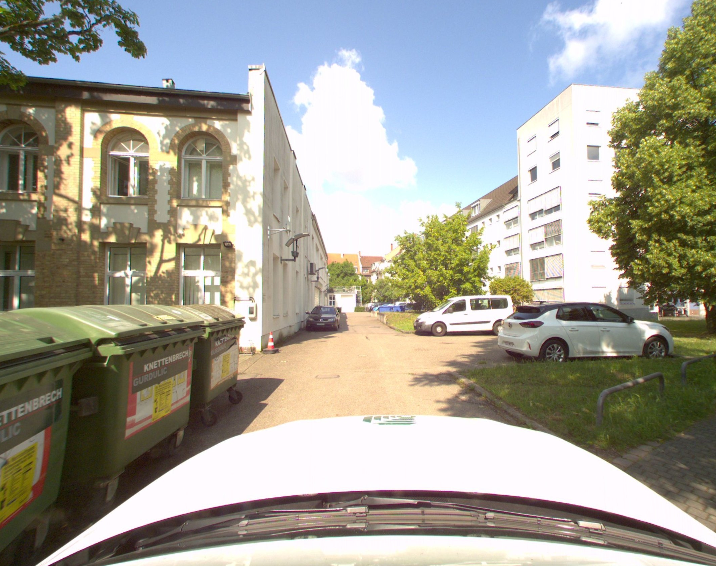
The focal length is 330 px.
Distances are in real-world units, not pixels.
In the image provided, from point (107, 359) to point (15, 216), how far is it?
12.6m

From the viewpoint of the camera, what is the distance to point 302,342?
13.3 meters

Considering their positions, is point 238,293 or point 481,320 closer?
point 238,293

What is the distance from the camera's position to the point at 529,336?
7249 millimetres

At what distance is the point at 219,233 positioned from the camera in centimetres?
1104

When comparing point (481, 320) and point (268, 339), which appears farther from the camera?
point (481, 320)

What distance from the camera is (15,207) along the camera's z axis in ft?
36.3

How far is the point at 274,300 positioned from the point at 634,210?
1502cm

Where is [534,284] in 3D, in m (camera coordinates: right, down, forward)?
(18.05, 0.13, 31.76)

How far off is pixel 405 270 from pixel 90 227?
2040 centimetres

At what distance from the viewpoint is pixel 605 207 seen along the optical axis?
14206mm

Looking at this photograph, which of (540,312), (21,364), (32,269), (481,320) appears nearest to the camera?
(21,364)

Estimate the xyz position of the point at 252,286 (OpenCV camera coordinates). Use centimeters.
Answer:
(-335, 11, 1083)

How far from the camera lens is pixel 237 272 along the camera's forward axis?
1091cm

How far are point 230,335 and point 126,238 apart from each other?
860cm

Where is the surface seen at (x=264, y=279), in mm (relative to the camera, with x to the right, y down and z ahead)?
(-2980, -81, 10844)

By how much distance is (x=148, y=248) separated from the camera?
35.7 feet

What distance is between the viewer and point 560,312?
7.43 metres

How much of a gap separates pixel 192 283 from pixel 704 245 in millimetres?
18161

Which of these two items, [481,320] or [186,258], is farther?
[481,320]

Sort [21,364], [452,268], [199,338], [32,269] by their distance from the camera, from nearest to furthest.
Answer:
1. [21,364]
2. [199,338]
3. [32,269]
4. [452,268]

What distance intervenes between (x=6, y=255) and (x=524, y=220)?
36.4 m

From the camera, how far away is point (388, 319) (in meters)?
24.6
